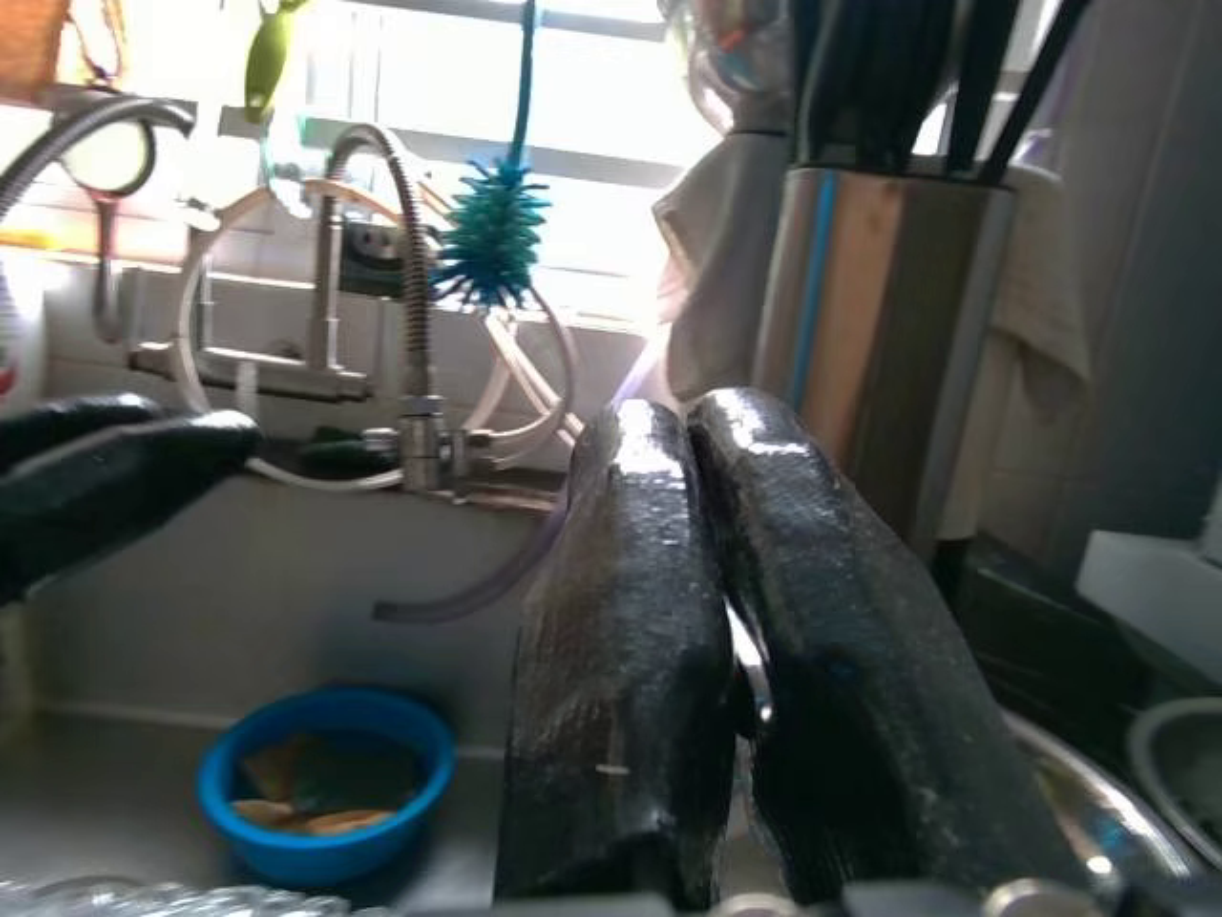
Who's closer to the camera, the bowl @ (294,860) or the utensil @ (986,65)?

The utensil

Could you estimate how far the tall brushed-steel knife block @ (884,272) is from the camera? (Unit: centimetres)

35.1 centimetres

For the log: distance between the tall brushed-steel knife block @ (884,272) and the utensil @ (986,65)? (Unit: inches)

4.8 inches

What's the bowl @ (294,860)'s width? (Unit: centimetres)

15.5 centimetres

